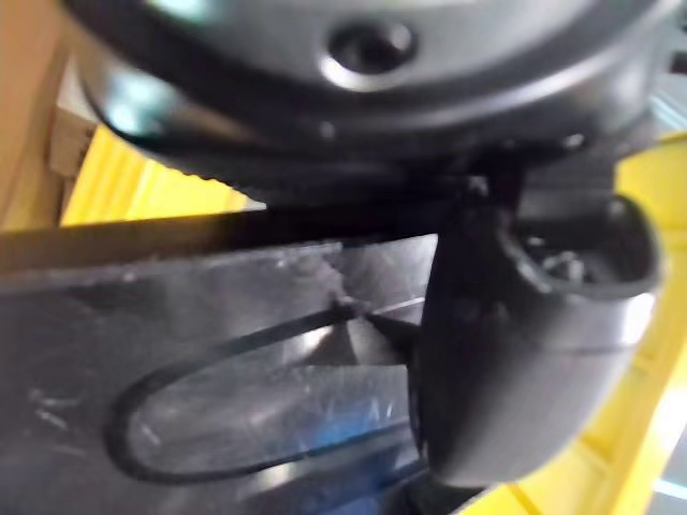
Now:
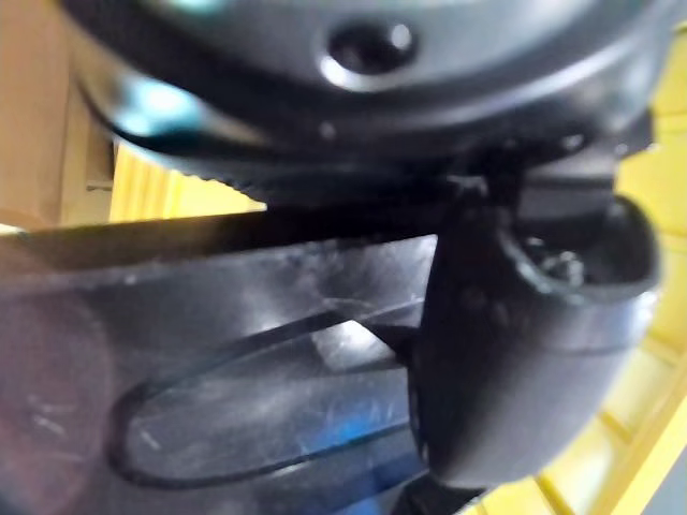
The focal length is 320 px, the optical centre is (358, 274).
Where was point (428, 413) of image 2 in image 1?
on the gripper
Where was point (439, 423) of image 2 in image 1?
on the gripper
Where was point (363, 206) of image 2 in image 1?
on the gripper
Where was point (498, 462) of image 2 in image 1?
on the gripper
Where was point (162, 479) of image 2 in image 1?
on the gripper
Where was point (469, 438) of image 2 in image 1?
on the gripper
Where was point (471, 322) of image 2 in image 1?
on the gripper
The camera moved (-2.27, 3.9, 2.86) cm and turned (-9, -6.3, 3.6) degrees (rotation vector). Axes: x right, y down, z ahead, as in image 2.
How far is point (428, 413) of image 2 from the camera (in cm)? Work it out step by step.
Same point in image 1: it moves with the camera, so can't triangulate
Depth by eye ~ 7.1 cm
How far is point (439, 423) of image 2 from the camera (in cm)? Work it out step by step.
Same point in image 1: it moves with the camera, so can't triangulate
Depth by eye ~ 6.8 cm
